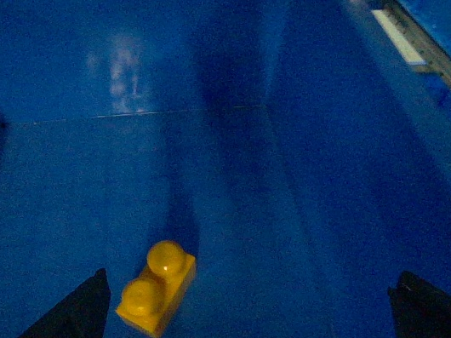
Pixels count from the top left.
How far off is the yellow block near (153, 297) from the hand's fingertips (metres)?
around 0.143 m
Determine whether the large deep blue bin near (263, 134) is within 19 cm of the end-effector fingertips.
no
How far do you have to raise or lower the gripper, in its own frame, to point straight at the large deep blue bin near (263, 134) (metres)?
down by 0.049 m
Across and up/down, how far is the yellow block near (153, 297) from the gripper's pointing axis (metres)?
left by 0.051 m, down by 0.096 m
